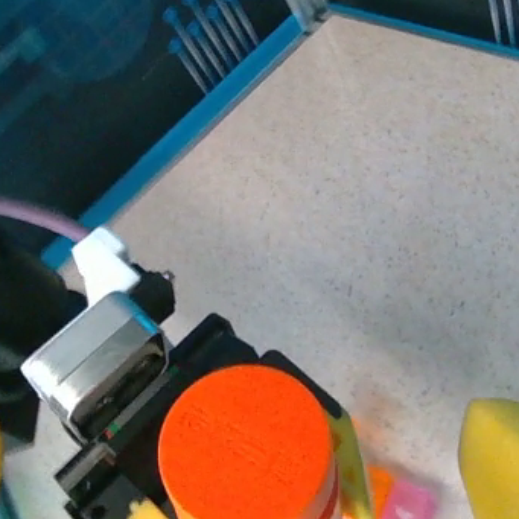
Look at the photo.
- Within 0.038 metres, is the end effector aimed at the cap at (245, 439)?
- No
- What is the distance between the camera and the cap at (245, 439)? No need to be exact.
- Approx. 0.17 metres
